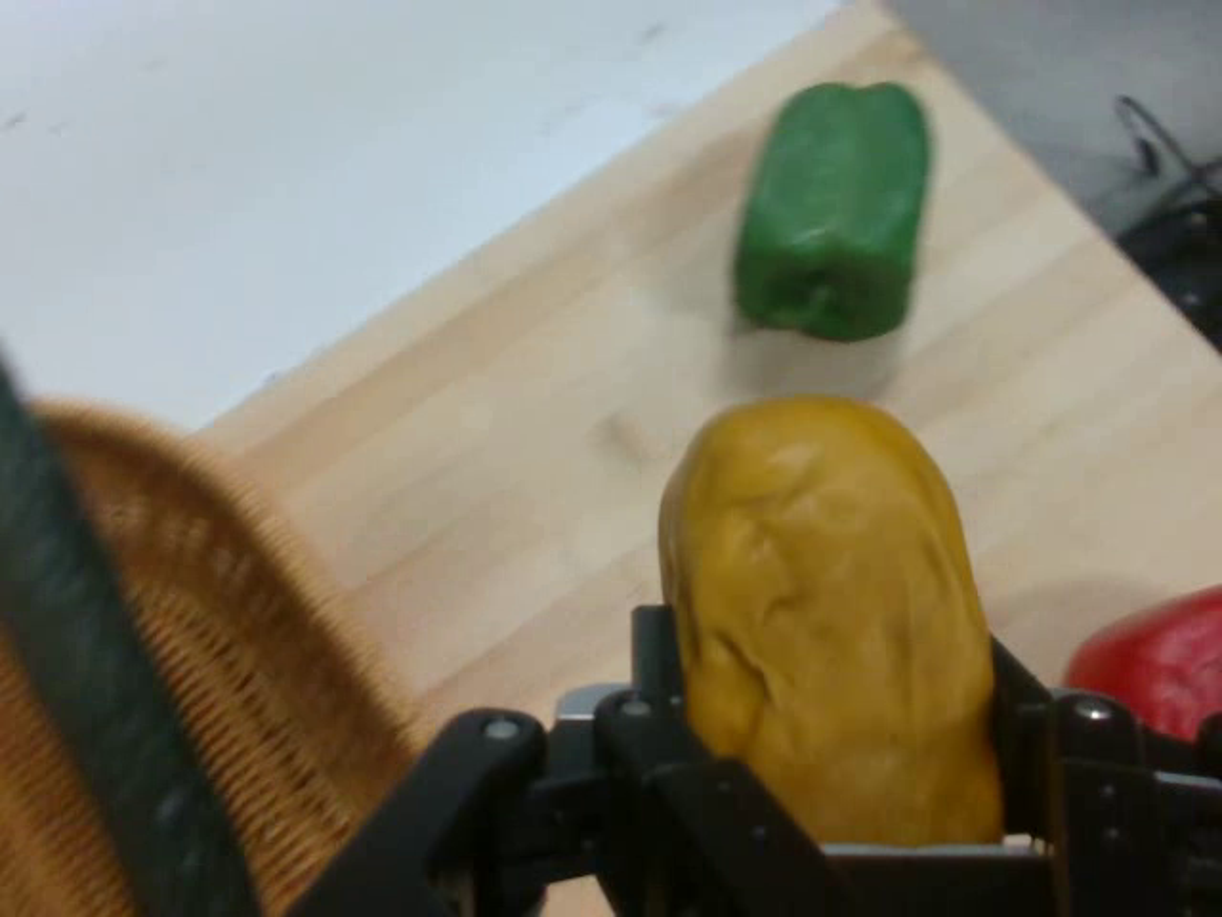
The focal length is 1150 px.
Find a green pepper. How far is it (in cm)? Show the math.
Location: (835, 207)
Edges: (811, 337), (854, 87)
Span in pixels = sqrt((854 - 811)^2 + (337 - 87)^2) = 254 px
Real span ≈ 8.7 cm
Depth = focal length * real span / span in pixels = 1150 * 8.7 / 254 = 39.4 cm
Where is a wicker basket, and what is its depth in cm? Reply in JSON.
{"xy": [210, 631], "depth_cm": 41.3}
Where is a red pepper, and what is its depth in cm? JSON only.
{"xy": [1156, 660], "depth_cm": 33.3}
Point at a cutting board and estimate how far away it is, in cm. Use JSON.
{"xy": [516, 440], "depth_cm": 44.4}
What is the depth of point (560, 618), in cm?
41.9
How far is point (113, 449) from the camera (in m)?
0.396
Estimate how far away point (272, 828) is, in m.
0.396
